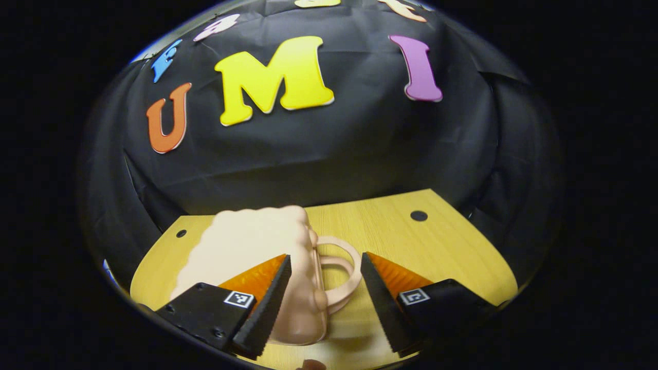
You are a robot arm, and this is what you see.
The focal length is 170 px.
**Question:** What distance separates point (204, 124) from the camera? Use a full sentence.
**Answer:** The estimated depth of point (204, 124) from the camera is 36.7 centimeters.

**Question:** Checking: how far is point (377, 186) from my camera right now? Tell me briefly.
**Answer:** The camera depth at point (377, 186) is 48.0 centimeters.

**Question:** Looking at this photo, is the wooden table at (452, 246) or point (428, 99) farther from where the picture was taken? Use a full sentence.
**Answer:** Of the wooden table at (452, 246) and point (428, 99), the camera is farther from point (428, 99).

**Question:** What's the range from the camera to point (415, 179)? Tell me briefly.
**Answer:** The camera is separated from point (415, 179) by 47.0 centimeters.

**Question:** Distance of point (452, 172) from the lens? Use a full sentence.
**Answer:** In this image, the depth of point (452, 172) is roughly 44.8 centimeters.

